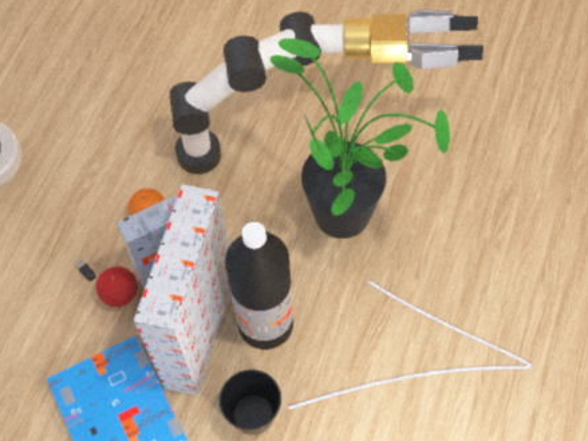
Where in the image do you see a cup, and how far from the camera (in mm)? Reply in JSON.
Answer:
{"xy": [251, 401], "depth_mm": 1420}

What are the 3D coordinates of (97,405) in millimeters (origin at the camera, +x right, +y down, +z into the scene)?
(-294, 277, 1412)

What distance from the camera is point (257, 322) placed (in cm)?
136.4

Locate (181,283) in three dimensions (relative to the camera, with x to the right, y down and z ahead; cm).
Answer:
(-14.6, 8.2, 122.0)

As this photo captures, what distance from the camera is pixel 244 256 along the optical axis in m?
1.235

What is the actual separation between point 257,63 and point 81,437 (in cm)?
61.2

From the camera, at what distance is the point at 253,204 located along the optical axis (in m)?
1.587

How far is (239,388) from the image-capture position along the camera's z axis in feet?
4.572

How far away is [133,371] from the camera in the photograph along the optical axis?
1.436 metres

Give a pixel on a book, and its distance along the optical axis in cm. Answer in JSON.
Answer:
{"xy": [119, 420], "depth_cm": 140.1}

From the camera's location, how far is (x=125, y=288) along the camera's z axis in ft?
4.796

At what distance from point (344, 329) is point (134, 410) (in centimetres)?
34.5

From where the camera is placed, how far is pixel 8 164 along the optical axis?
1.597 meters

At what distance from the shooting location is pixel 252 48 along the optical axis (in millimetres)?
1414

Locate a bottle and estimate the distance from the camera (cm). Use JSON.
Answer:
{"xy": [260, 287], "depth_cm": 125.8}
